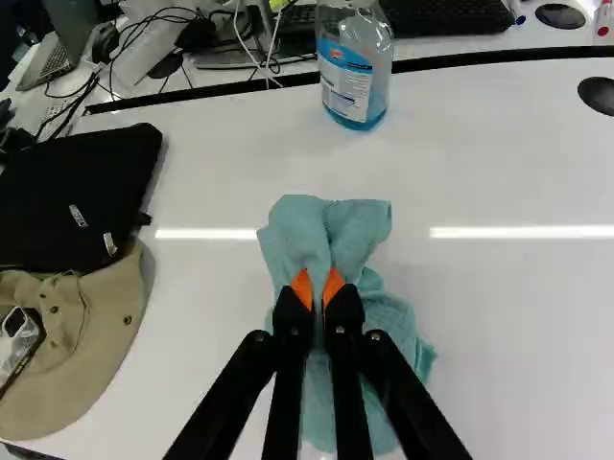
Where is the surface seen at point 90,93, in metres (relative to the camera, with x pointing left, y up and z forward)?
(0.550, 0.358, 0.541)

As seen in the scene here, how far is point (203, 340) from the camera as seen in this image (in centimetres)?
28.8

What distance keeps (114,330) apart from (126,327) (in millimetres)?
16

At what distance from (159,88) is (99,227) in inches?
14.21

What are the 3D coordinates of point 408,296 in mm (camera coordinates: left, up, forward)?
(-111, -69, 273)

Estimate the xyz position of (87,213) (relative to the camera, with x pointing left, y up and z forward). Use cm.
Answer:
(34.1, 3.9, 33.8)

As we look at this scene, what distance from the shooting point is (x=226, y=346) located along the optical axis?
28.2 cm

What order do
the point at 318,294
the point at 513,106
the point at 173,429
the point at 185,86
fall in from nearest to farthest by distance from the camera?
the point at 318,294 → the point at 173,429 → the point at 513,106 → the point at 185,86

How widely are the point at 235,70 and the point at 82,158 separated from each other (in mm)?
333

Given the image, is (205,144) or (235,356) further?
(205,144)

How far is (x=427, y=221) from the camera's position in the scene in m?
0.305

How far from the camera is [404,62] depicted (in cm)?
42.2

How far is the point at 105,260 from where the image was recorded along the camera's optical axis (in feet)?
1.039

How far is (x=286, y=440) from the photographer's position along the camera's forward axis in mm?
80

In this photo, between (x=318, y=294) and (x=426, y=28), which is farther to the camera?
(x=426, y=28)

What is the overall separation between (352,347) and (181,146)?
18.49 inches

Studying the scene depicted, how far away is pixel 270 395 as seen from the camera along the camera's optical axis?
25.2cm

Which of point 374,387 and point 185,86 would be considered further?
point 185,86

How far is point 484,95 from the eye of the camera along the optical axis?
36.9 cm

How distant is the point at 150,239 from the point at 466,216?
0.464 meters

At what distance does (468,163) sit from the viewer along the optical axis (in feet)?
1.076

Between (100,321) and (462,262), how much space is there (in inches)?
19.05

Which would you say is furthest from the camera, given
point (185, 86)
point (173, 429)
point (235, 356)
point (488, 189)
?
point (185, 86)
